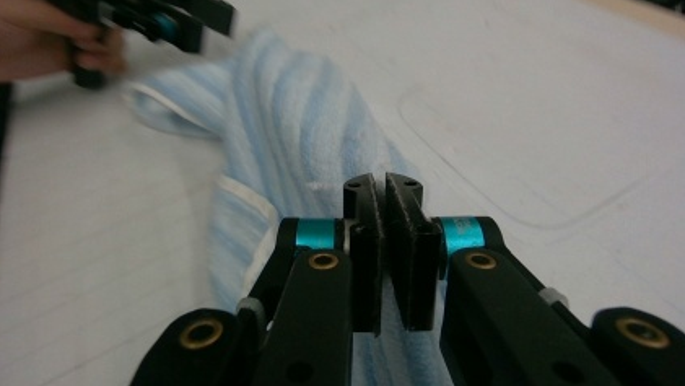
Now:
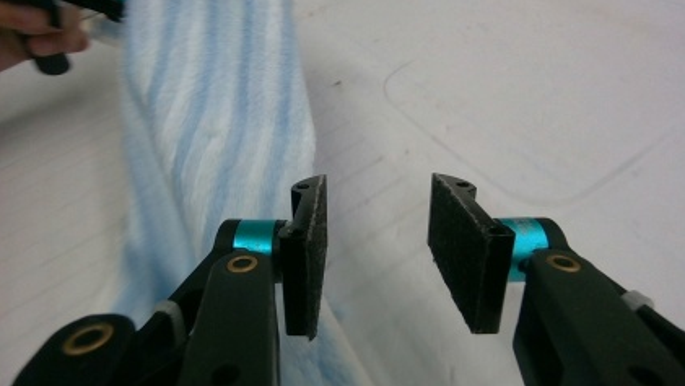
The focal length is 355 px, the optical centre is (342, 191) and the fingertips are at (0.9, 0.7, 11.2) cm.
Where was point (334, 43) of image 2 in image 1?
[353, 59]
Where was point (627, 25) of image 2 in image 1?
[623, 68]
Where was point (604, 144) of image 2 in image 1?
[595, 177]
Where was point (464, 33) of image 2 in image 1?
[473, 62]
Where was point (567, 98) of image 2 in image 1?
[565, 132]
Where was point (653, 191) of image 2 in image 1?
[634, 224]
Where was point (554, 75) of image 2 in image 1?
[554, 109]
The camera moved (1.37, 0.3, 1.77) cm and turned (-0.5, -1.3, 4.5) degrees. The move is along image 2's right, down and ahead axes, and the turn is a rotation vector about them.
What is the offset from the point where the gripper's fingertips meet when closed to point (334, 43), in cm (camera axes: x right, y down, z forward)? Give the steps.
Match in image 1: (353, 59)
Lens distortion: small
With the camera's turn undone = (353, 59) rotated by (0.5, 1.3, -4.5) degrees = (351, 55)
Parallax in x = 351 - 334 = 17 px
Pixels from centre = 351 - 342 = 9 px
Depth = (focal length * move right - pixels from centre * move ahead) / parallax = (355 * 1.37 - 9 * 1.77) / 17 = (486.35 - 15.93) / 17 = 470.42 / 17 = 27.7 cm
Right of the camera = (x - centre x) * depth / focal length = (334 - 342) * 27.7 / 355 = -0.6 cm
Down from the camera = (y - centre y) * depth / focal length = (43 - 191) * 27.7 / 355 = -11.5 cm
Offset = (right, down, depth) - fingertips = (-0.6, -11.5, 27.7) - (0.9, 0.7, 11.2) = (-1.5, -12.2, 16.5) cm
Between the fingers? no
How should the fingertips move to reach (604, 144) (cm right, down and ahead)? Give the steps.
Match in image 1: (595, 177)
Lens distortion: small
With the camera's turn undone = (595, 177) rotated by (0.5, 1.3, -4.5) degrees = (605, 153)
Parallax in y = 153 - 144 = 9 px, too small to triangulate
Estimated depth: about 18.1 cm
Right of the camera: about 13.5 cm
Down from the camera: about -2.5 cm
Offset = (right, down, depth) - fingertips = (13.5, -2.5, 18.1) - (0.9, 0.7, 11.2) = (12.6, -3.2, 6.9) cm
Between the fingers? no
